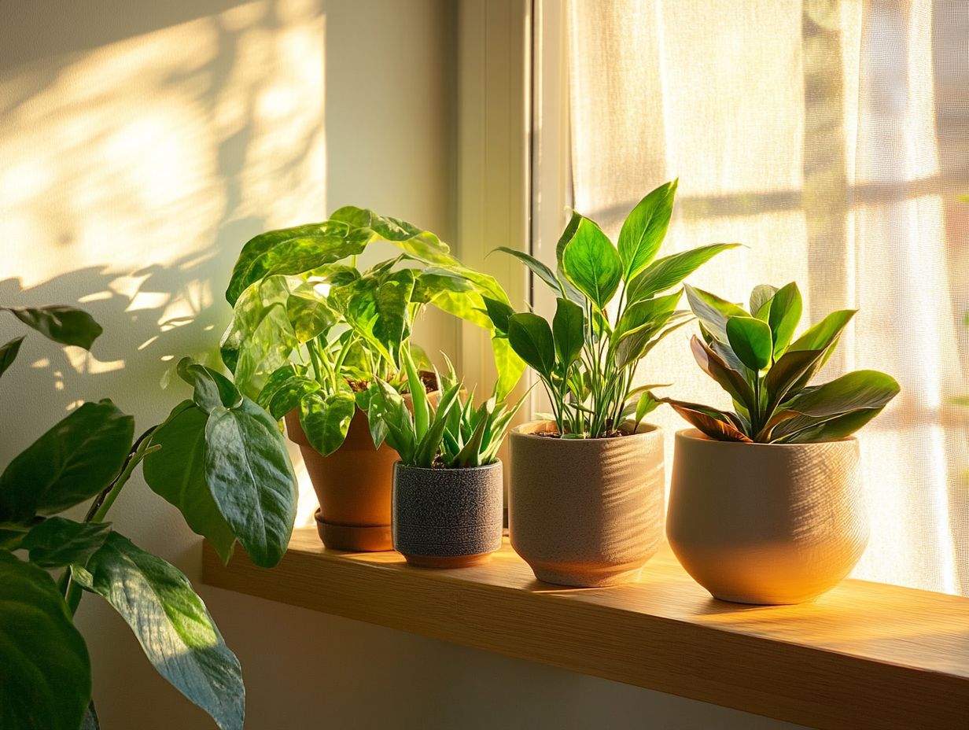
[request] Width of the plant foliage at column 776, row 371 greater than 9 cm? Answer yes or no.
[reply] yes
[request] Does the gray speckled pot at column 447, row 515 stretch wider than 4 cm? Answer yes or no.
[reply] yes
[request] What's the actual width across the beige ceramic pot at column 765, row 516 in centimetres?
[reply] 15.5 cm
